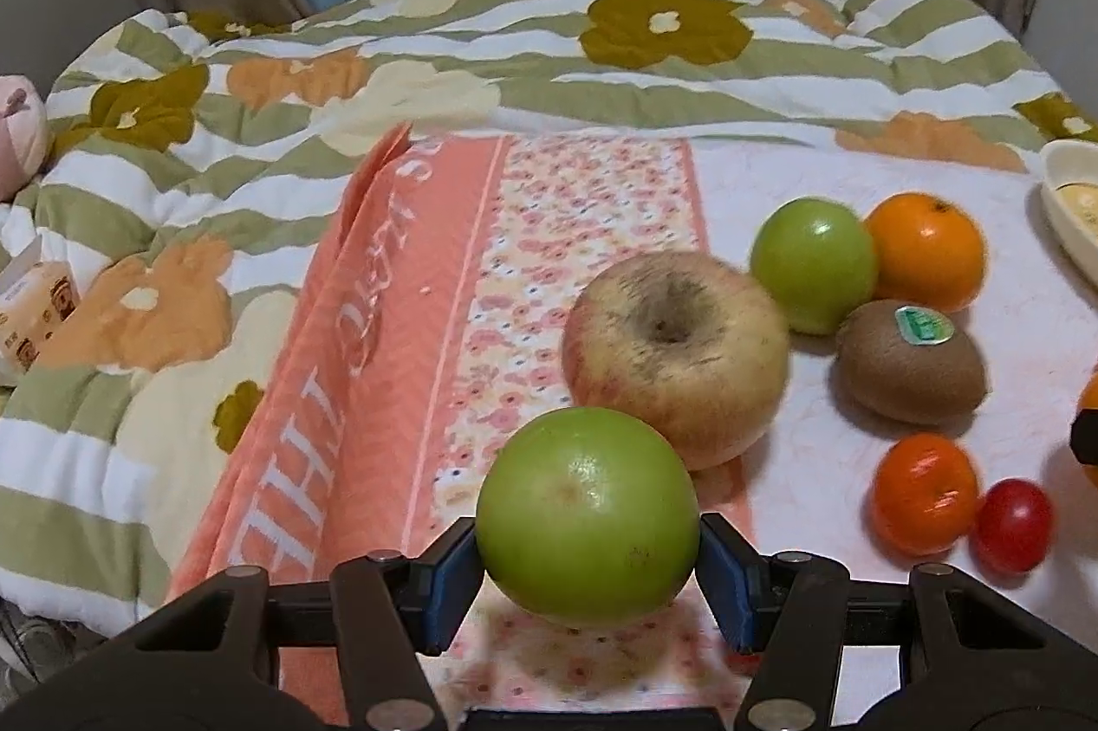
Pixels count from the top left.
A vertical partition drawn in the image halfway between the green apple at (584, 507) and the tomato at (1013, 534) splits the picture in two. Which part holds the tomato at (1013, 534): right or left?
right
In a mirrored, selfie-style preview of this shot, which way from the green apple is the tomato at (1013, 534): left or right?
left
